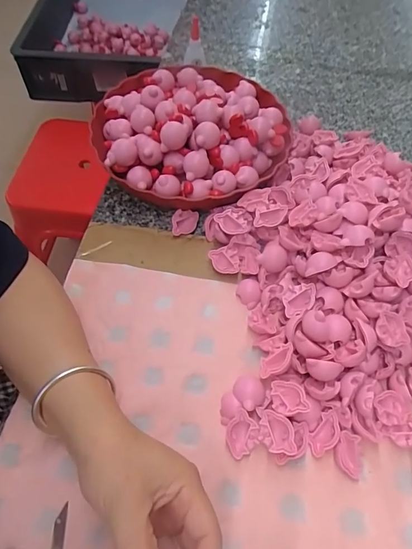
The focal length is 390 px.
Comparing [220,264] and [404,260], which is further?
[220,264]

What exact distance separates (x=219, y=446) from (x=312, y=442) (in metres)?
0.079

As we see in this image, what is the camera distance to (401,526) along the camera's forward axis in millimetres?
308

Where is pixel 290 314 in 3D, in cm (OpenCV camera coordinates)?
(7.9, 3.8, 36.8)

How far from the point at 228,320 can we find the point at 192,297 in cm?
4.3

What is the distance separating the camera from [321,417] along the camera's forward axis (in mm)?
335

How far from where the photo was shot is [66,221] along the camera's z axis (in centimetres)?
80.5

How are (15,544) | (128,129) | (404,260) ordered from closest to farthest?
(15,544), (404,260), (128,129)

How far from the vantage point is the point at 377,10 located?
0.711 meters

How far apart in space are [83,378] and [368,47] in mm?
688

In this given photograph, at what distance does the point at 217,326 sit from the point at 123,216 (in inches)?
7.06

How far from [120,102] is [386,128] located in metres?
0.370

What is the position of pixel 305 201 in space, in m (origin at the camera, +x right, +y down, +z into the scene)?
(0.102, -0.075, 0.405)

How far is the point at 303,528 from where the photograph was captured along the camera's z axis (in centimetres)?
30.7

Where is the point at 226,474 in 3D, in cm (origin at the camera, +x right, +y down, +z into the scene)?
(1.7, 16.4, 32.2)

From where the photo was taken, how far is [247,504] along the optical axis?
0.312 m

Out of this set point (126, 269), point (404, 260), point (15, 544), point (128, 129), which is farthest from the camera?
point (128, 129)

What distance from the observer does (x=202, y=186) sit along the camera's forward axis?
16.90 inches

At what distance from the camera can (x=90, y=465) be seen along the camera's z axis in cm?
24.6

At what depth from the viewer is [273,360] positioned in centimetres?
35.1

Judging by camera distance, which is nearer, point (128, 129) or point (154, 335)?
point (154, 335)

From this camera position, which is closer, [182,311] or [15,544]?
[15,544]

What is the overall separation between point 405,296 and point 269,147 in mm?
230
